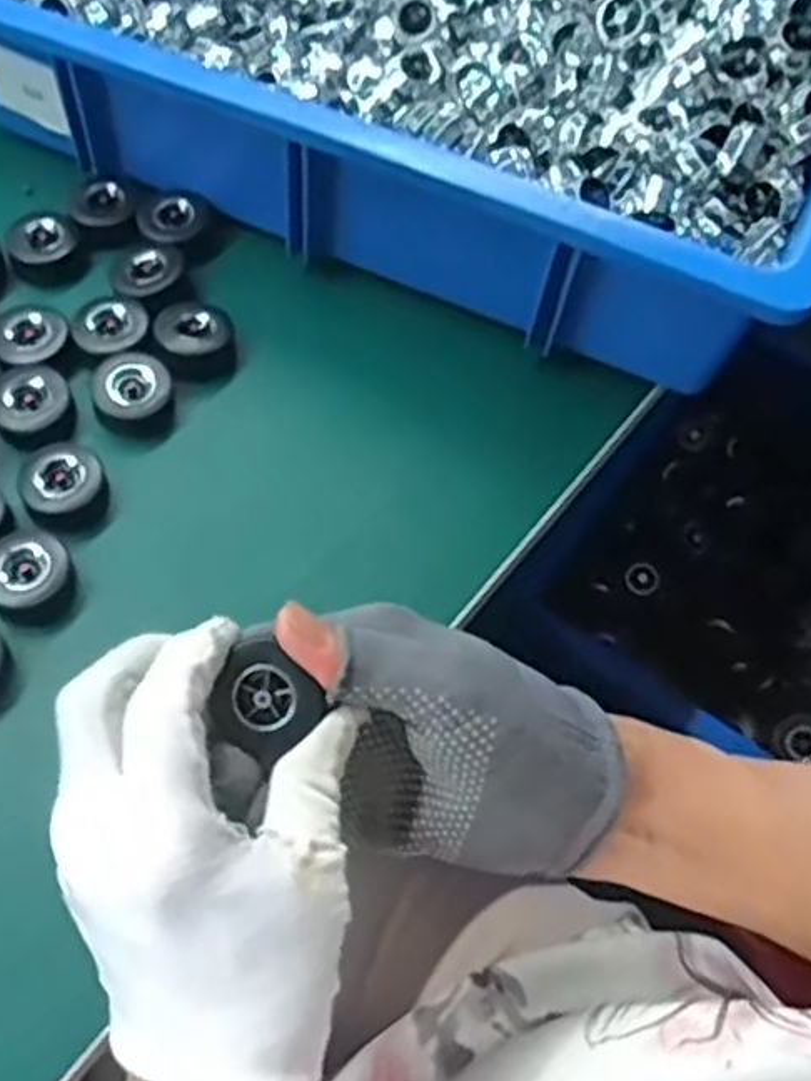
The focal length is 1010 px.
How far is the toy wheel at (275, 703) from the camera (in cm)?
32.6
